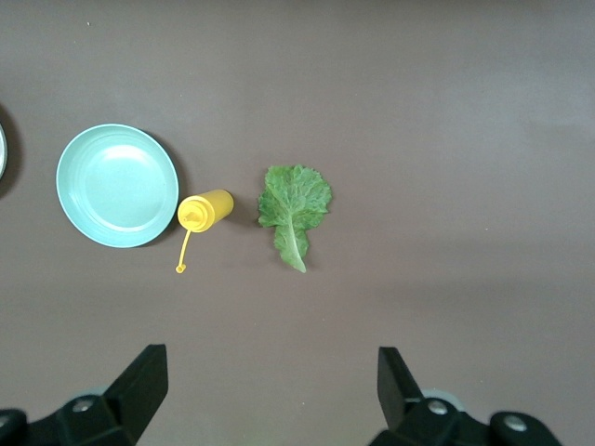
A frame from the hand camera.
Swinging the camera to the left, is the yellow squeeze bottle at (201, 211) lost from view earlier or later than the middle of the current shot?
later
From the camera's angle, does the leaf head right if it's pushed away from the yellow squeeze bottle at (201, 211)?
yes
